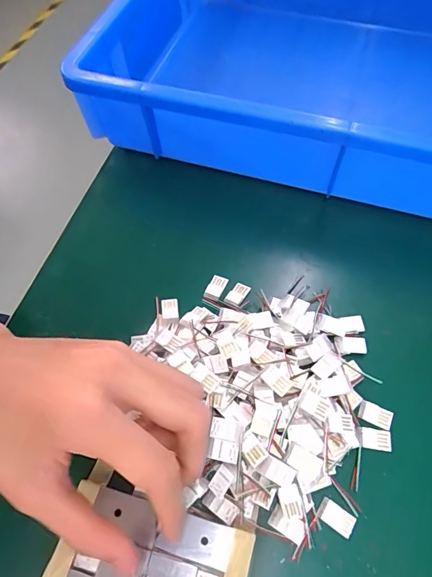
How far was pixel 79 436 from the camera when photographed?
0.159m

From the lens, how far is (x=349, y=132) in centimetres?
25.9

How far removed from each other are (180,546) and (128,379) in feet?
0.331

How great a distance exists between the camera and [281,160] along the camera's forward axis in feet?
1.001

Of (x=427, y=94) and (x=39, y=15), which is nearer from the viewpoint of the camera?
(x=427, y=94)

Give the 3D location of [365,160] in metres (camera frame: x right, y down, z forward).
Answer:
(0.101, -0.087, 0.271)

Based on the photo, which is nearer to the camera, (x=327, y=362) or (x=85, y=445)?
(x=85, y=445)

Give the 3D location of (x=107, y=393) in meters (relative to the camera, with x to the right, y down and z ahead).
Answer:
(-0.047, 0.045, 0.172)

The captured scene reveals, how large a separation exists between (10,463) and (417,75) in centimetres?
55.1

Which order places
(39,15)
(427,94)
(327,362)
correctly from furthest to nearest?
(39,15), (427,94), (327,362)

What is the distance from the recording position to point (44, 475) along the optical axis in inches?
6.95

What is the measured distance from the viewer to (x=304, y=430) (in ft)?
0.759

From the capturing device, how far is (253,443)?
22.7 centimetres

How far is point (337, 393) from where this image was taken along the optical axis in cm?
24.9

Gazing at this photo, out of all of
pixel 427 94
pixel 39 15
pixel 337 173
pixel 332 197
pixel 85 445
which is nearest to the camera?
pixel 85 445

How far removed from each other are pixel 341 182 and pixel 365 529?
0.231m

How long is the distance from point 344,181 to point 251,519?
238 mm

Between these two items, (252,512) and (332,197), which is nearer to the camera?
(252,512)

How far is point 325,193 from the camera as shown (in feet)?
1.066

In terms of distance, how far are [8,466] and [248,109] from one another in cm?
24.5

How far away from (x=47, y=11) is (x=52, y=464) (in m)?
2.300

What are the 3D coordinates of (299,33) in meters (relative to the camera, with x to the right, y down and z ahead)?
(0.097, -0.296, 0.463)

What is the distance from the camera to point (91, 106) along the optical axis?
0.312 m
